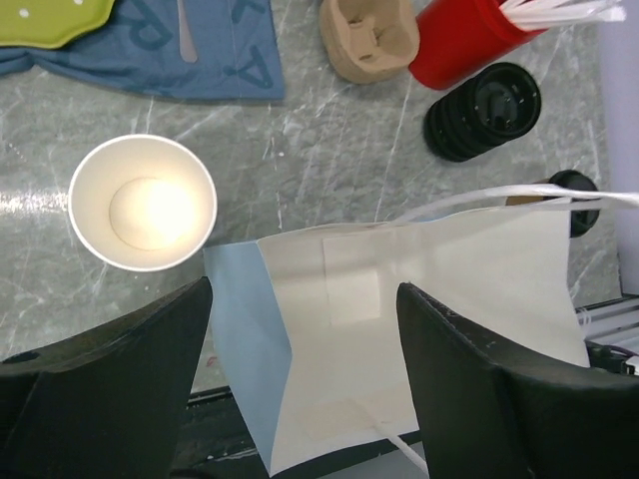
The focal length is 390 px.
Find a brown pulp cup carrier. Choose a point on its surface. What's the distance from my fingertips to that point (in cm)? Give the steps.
Where the fingertips would meet: at (302, 288), depth ≈ 14.9 cm
Brown pulp cup carrier: at (369, 35), depth ≈ 47.4 cm
Forward = object depth − fingertip depth = 47.4 − 14.9 = 32.5 cm
Right of the fingertips ≈ 6.9 cm
Down from the fingertips ≈ -27.0 cm
Straight-line distance = √(forward² + right² + down²) = √(32.5² + 6.9² + (-27.0)²) = 42.8 cm
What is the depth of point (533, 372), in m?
0.067
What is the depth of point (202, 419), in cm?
41.5
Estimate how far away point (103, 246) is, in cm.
25.1
